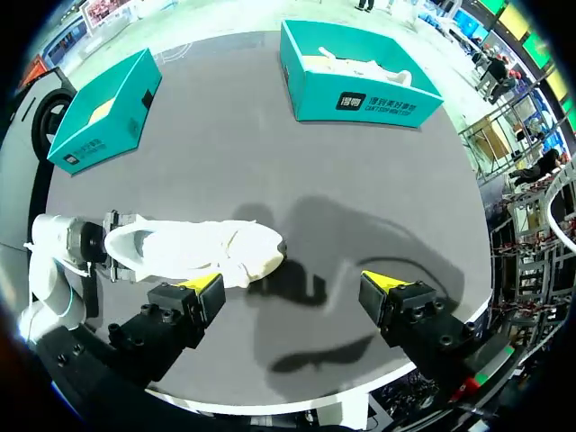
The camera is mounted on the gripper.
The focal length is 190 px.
Distance of the spot at pixel (195, 143) from the lens (metres)? Leave out the unit. 0.359
Checking: how far is the spot at pixel (195, 143) from the spot at pixel (330, 284) (metres)? Leave out the unit. 0.391
Estimate depth: the spot at pixel (166, 105). (Unit: metres) Leave out the unit. 0.381
depth from camera for the spot at pixel (330, 284)
(Unit: metres) Leave out the unit. 0.314
distance from camera to the spot at pixel (177, 193) (metres)? Leave out the unit. 0.329
distance from camera to the spot at pixel (184, 62) (metres)? Leave out the unit. 0.434
Depth order question: does the spot at pixel (241, 285) come after the spot at pixel (339, 123) going away from the camera? (Y/N) N.
How far apart are the spot at pixel (177, 193) and the spot at pixel (166, 105) in real space, point to point (metres)? Leave out the unit. 0.279
